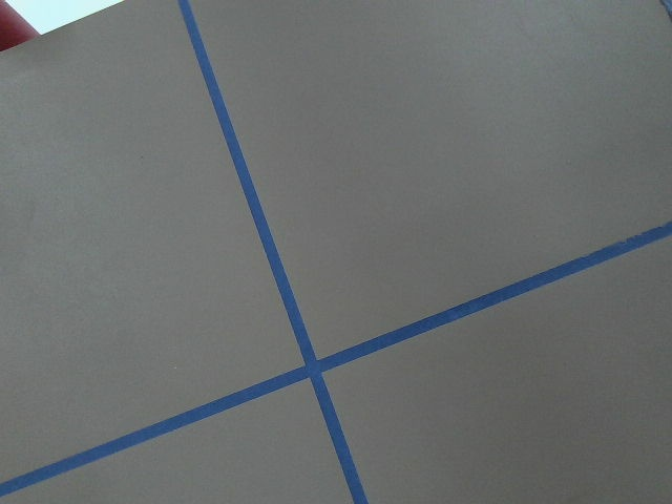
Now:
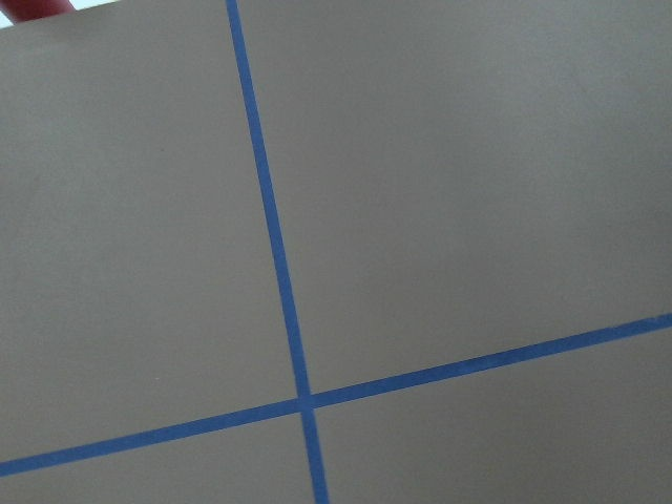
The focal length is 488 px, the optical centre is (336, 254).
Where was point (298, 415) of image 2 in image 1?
[308, 380]
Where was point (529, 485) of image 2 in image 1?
[526, 410]
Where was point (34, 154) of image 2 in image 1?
[25, 180]
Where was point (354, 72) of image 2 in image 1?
[312, 55]
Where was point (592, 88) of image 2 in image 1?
[539, 35]
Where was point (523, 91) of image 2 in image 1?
[474, 48]
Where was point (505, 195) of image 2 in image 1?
[470, 150]
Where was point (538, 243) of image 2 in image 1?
[506, 189]
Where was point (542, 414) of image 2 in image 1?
[529, 345]
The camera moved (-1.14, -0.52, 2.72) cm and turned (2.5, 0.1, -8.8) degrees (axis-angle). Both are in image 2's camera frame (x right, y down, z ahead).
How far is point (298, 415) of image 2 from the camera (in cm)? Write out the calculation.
Same point in image 1: (308, 380)
Lens distortion: small
With the camera's turn undone = (308, 380) rotated by (-2.5, -0.1, 8.8) degrees = (286, 397)
Disparity in y = 397 − 415 = -18 px
Pixels from centre = 397 − 254 = 143 px
Depth = (focal length × move down − pixels from centre × move ahead) / disparity = (488 × (-0.52) − 143 × 2.72) / (-18) = (-253.76 − 388.96) / (-18) = -642.72 / (-18) = 35.7 cm
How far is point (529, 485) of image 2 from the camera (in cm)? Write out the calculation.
Same point in image 1: (526, 410)
Lens distortion: small
With the camera's turn undone = (526, 410) rotated by (-2.5, -0.1, 8.8) degrees = (500, 461)
Disparity in x = 500 − 529 = -29 px
Pixels from centre = 500 − 336 = 164 px
Depth = (focal length × move right − pixels from centre × move ahead) / disparity = (488 × (-1.14) − 164 × 2.72) / (-29) = (-556.32 − 446.08) / (-29) = -1002.4 / (-29) = 34.6 cm
